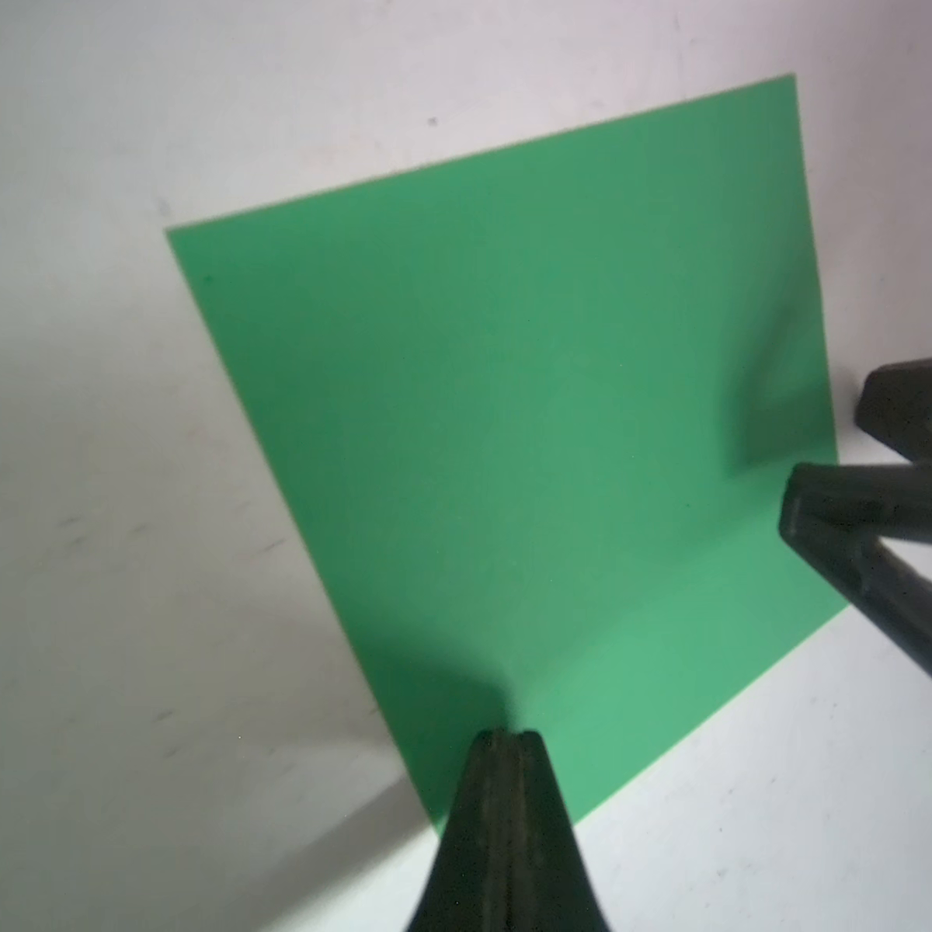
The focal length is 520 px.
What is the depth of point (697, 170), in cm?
9.3
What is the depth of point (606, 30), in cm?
8.2
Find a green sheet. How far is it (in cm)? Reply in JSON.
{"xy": [520, 338], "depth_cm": 8.4}
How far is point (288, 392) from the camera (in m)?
0.072
